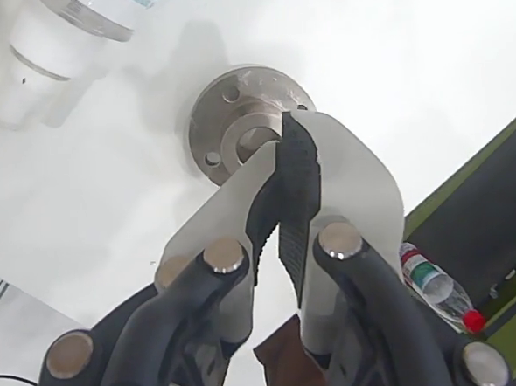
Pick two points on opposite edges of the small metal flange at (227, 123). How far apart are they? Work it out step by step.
Real span ~ 5.2 cm
Opposite edges: (191, 153), (286, 76)
Span in the image = sqrt((286 - 191)**2 + (153 - 76)**2) = 122 px
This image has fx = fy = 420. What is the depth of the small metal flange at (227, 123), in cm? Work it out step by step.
Depth = focal length * real span / span in the image = 420 * 5.2 / 122 = 17.9 cm
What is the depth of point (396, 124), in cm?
20.0
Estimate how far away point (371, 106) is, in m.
0.20
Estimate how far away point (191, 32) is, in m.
0.17
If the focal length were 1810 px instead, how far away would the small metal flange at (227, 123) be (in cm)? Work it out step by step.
Depth = focal length * real span / span in the image = 1810 * 5.2 / 122 = 77.1 cm
